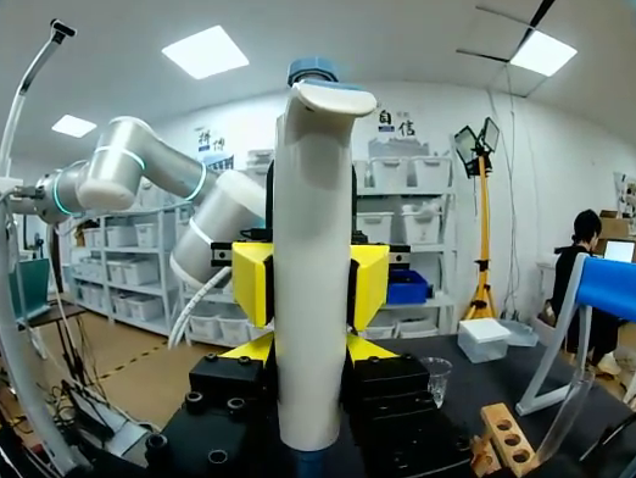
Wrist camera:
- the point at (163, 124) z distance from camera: 2.75 m
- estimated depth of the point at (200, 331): 2.06 m
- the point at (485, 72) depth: 1.78 m
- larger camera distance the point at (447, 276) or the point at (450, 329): the point at (447, 276)
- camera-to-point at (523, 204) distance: 2.04 m
